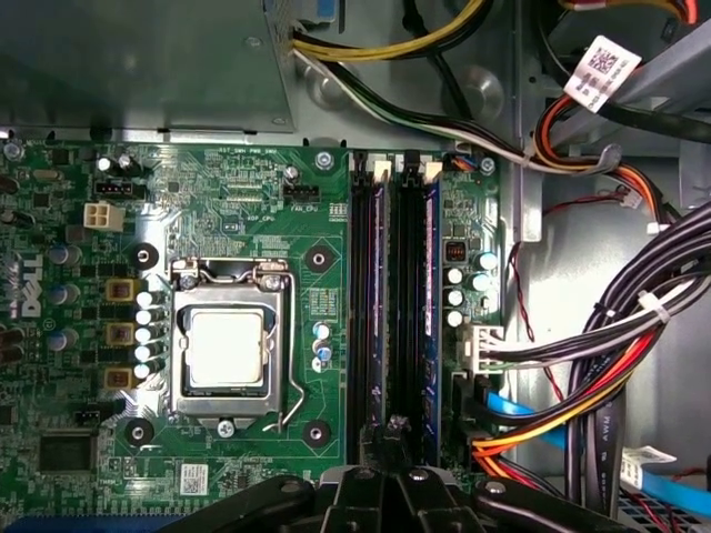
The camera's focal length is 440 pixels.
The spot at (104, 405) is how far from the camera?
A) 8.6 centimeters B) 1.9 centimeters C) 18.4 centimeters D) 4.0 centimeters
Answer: C) 18.4 centimeters
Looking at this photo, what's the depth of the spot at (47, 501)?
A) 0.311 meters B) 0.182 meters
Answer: B) 0.182 meters
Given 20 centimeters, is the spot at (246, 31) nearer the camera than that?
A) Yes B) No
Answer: A) Yes
